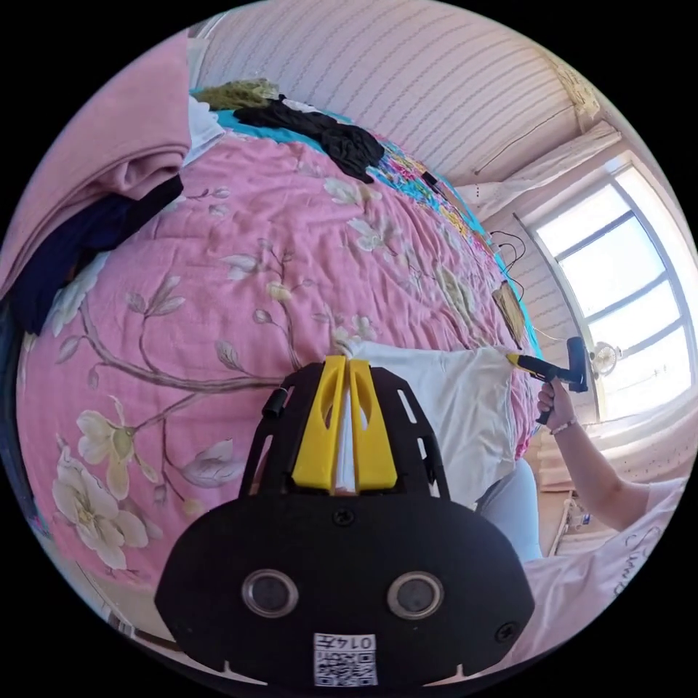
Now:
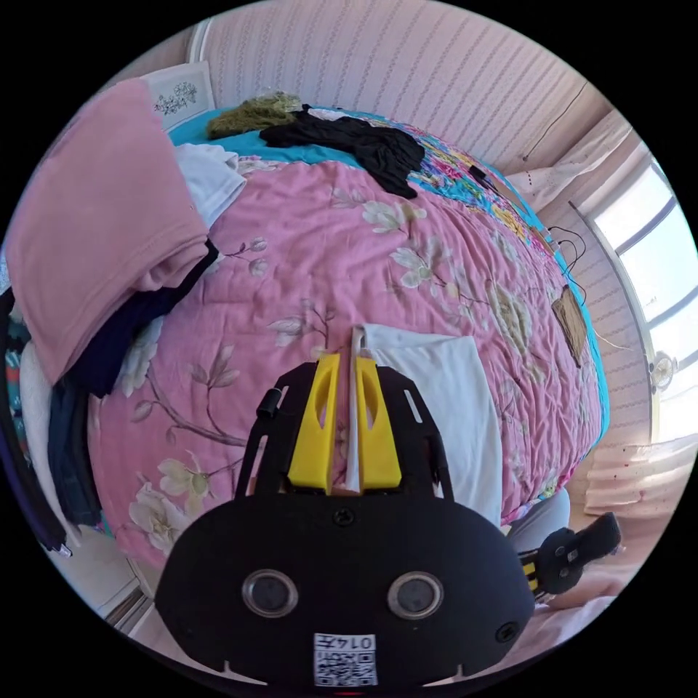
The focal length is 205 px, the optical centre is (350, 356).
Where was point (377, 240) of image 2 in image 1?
[335, 208]
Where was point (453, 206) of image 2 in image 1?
[405, 198]
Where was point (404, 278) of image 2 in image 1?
[359, 240]
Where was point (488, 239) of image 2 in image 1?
[435, 229]
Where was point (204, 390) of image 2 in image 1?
[140, 319]
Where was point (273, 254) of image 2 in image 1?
[234, 202]
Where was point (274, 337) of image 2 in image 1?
[227, 270]
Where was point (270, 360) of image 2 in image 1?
[221, 291]
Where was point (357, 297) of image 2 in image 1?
[314, 247]
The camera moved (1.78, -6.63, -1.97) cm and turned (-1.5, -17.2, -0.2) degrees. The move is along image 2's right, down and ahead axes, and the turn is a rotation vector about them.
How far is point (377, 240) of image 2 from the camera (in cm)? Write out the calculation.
In image 1: (335, 208)
Lens distortion: too large to triangulate
Depth by eye: about 28.9 cm
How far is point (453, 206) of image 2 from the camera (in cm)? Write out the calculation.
In image 1: (405, 198)
Lens distortion: too large to triangulate
Depth by eye: about 41.9 cm
